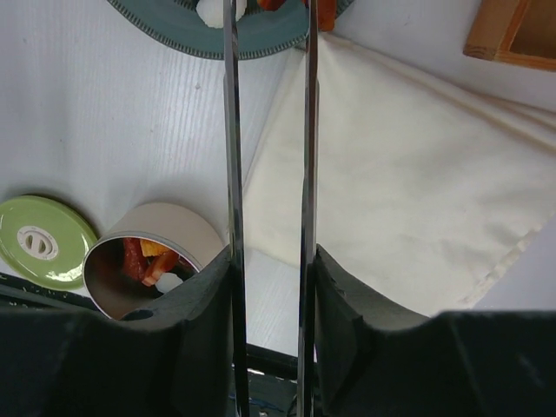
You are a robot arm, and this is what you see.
Q: Relative to where the hand is now, is the lime-green lid at (x=47, y=241) left or right?
A: left
Q: Can you tell me the distance from the gripper's fingers to the cream cloth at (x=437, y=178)? I need it in cm. Just the number.
A: 17.5
Q: How far forward along the gripper's pointing direction does the lime-green lid at (x=47, y=241) sit relative to the gripper's fingertips? I need it in cm. Just the number.
A: 11.2
